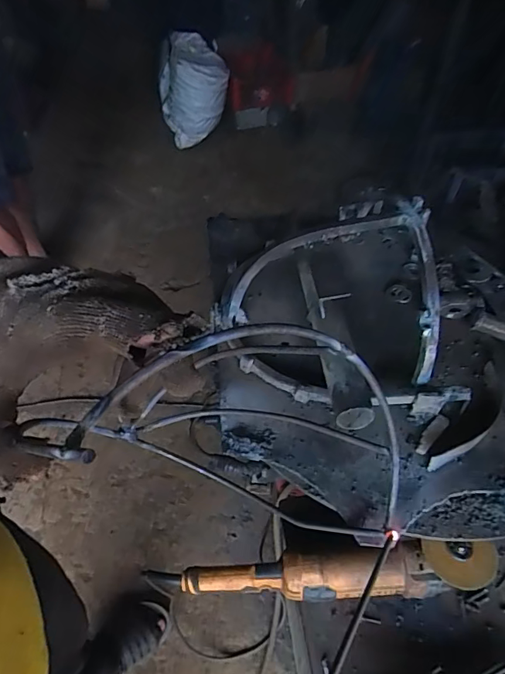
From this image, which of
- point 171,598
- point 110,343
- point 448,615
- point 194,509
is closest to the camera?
point 110,343

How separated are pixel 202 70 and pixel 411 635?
238.3 cm

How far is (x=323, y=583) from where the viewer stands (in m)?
0.557

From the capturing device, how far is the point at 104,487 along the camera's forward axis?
124.3 cm

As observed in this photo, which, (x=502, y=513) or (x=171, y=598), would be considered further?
(x=171, y=598)

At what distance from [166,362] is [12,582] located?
0.196 m

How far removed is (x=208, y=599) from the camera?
1055 millimetres

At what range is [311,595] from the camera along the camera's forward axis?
558mm

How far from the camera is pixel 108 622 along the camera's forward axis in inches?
39.67

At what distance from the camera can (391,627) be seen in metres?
0.576

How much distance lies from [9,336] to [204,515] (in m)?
1.081

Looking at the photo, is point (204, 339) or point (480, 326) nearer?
point (204, 339)

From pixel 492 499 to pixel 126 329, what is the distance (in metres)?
0.341

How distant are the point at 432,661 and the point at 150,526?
2.595 feet

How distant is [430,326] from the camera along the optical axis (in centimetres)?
37.2

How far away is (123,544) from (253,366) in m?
0.932

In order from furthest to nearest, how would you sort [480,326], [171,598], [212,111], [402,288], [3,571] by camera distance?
[212,111]
[171,598]
[402,288]
[480,326]
[3,571]

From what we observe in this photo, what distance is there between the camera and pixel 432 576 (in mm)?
548

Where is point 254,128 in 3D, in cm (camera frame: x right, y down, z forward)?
(1.1, -113.4, 246.9)

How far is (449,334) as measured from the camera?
47.7cm

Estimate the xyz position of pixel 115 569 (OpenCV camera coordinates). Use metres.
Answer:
(-0.334, 0.568, 1.109)

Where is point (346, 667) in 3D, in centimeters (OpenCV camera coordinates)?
(11.4, 40.0, 55.0)

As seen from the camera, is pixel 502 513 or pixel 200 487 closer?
pixel 502 513
